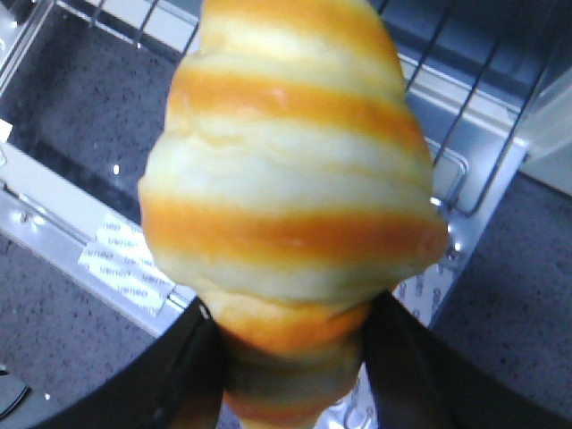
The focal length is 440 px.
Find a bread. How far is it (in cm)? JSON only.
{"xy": [284, 185], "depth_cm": 7.8}
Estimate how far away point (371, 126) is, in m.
0.09
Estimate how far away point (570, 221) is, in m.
0.23
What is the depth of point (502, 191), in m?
0.20
